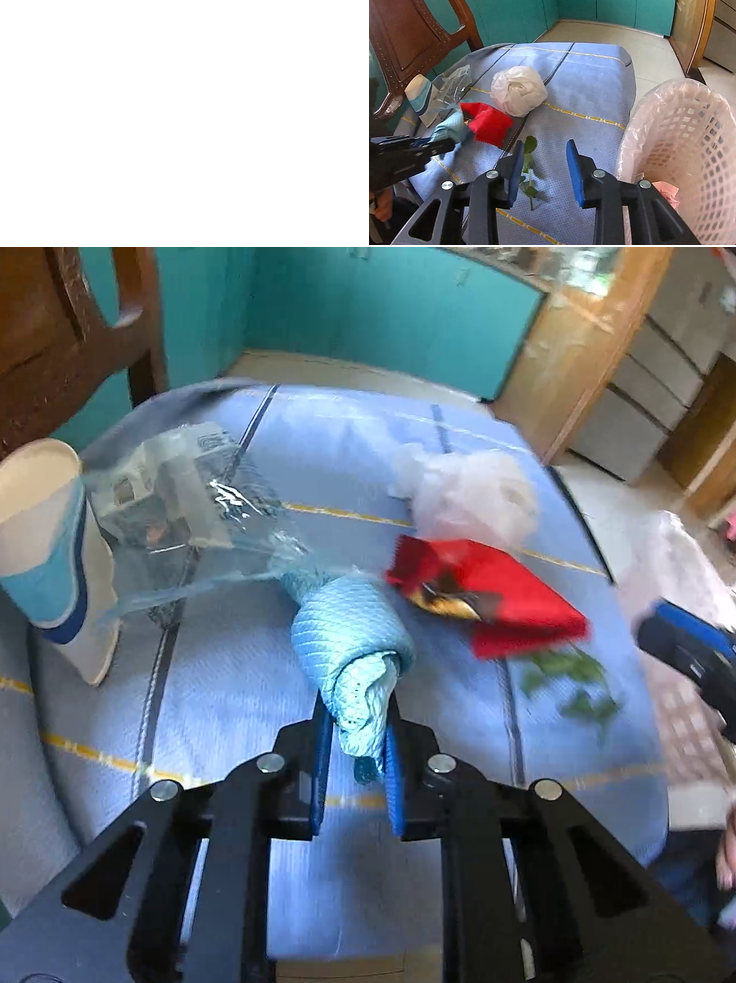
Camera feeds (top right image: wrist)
(1) Set the gripper width for the crumpled white plastic bag at pixel [518, 90]: how wide is it (mm)? Digits only.
Solution: 72
(2) How much distance separates the camera from the crumpled white plastic bag at pixel [518, 90] (mm)? Digits only.
Solution: 192
(3) Need depth of the green leafy stem at pixel [530, 164] from the camera. Measure in mm. Digits only.
Solution: 173
